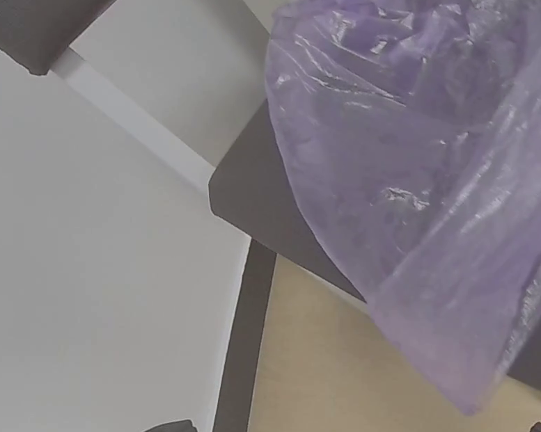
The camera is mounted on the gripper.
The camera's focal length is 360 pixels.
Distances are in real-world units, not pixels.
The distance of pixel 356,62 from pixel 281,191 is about 10.4 centimetres.
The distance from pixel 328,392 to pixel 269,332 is 21.1 centimetres.
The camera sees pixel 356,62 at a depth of 21.5 centimetres.
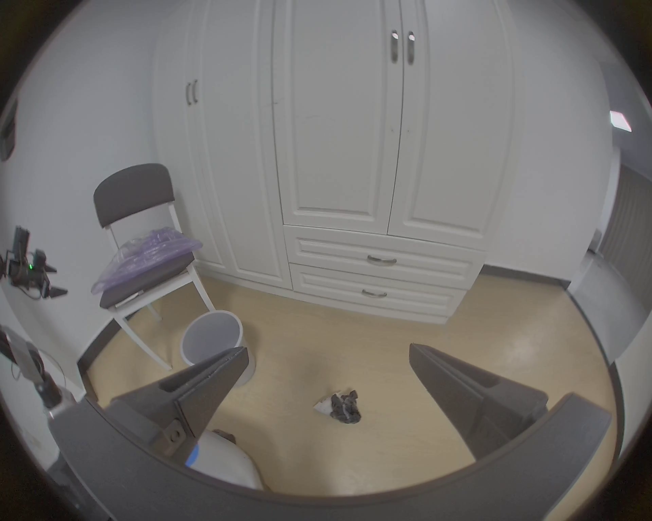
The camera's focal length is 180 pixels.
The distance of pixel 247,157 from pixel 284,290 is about 66.3 centimetres.
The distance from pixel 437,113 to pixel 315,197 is 46.5 centimetres.
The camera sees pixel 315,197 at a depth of 59.3 centimetres.
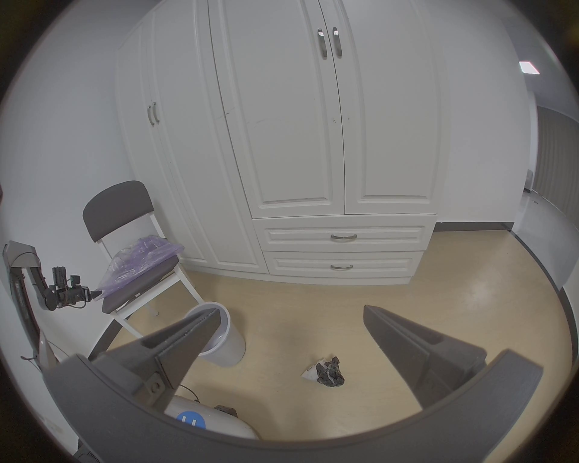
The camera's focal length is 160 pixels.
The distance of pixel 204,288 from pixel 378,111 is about 128.9 centimetres.
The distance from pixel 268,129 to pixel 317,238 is 47.2 centimetres.
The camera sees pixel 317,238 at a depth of 67.5 centimetres.
